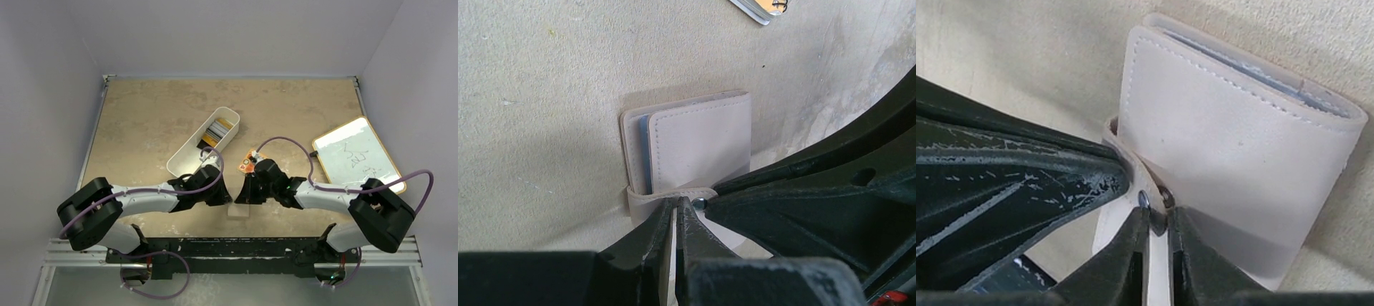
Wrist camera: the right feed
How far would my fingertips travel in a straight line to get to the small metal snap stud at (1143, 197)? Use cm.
0.8 cm
